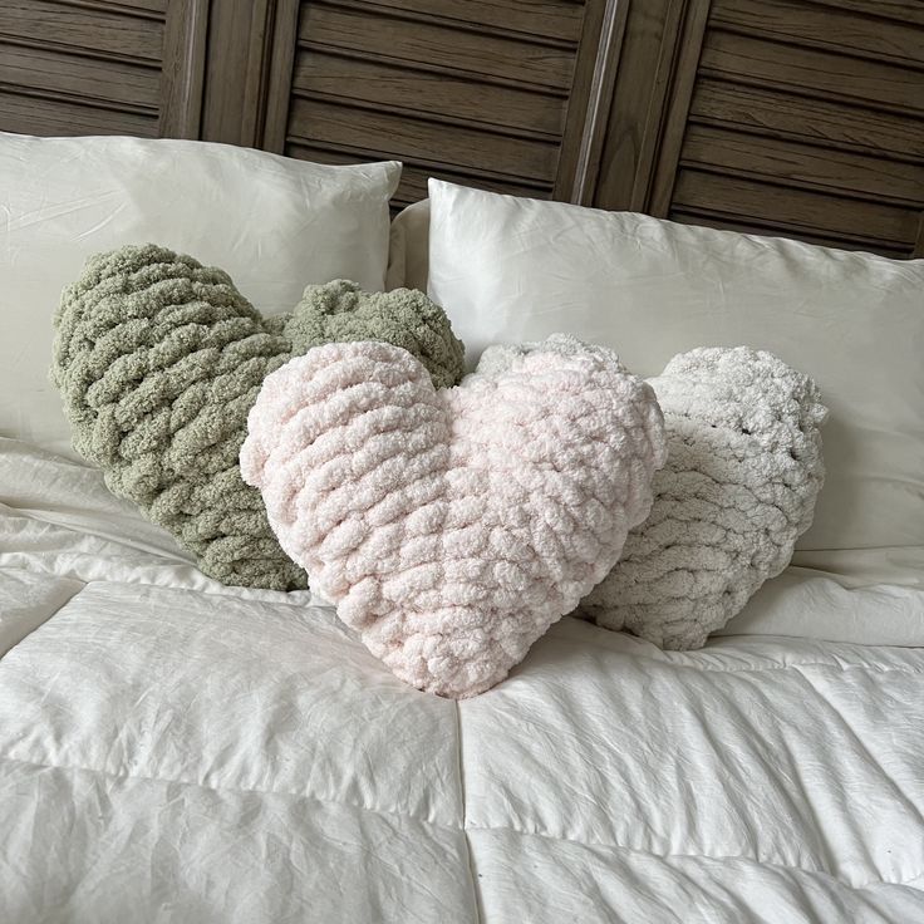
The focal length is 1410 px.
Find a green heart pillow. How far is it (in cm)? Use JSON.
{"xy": [202, 387], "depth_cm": 133.0}
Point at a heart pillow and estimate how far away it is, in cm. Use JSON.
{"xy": [452, 497], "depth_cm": 124.2}
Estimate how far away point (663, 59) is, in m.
1.985
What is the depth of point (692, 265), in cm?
162.4
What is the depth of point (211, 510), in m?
1.360
